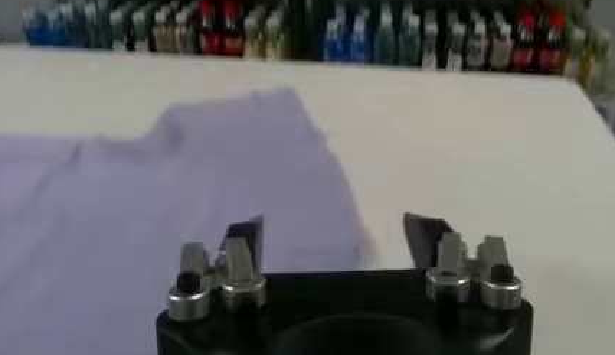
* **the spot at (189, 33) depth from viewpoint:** 149.7 cm.
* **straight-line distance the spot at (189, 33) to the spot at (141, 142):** 108.7 cm.
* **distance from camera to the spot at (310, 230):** 39.8 cm.
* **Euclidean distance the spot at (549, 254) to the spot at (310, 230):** 19.2 cm.
